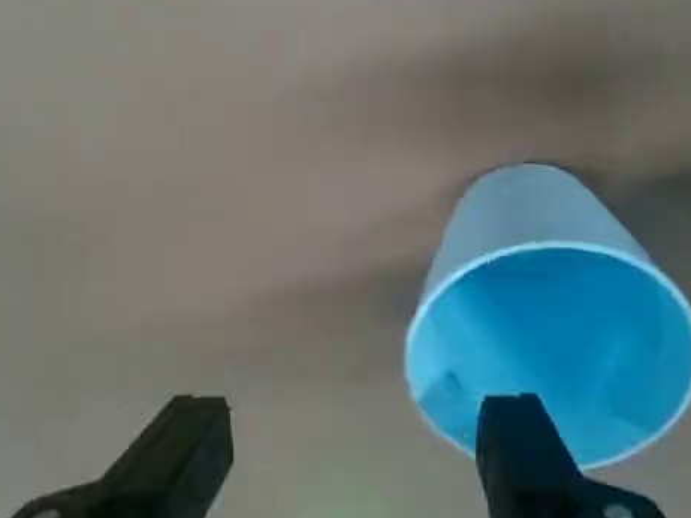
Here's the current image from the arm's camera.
Q: Is the blue cup at (557, 342) more in the foreground than the surface at (38, 443)?
A: yes
Q: In terms of distance to the camera, which is greater: the surface at (421, 96) or the surface at (444, 497)?
A: surface at (444, 497)
Q: The surface at (364, 262) and the surface at (310, 487): which of them is farther from the lens?
A: surface at (310, 487)
Q: Could you estimate how far the surface at (174, 165) is from the camera? Report lengths in mm. Leave out the unit.
A: 232
Q: If I'm looking through this camera, how far away is the surface at (59, 169)? Report lengths in mm. Leave out the unit.
A: 243
